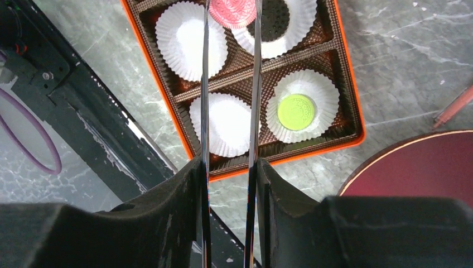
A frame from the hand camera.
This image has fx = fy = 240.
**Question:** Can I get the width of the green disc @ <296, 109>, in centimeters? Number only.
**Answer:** 4.5

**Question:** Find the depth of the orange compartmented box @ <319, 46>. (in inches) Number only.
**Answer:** 9.5

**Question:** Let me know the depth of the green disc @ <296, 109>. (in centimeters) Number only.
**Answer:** 29.7

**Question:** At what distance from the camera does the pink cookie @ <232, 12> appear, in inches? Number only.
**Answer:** 7.9

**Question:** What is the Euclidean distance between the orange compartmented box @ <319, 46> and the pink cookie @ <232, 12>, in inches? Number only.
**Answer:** 3.8

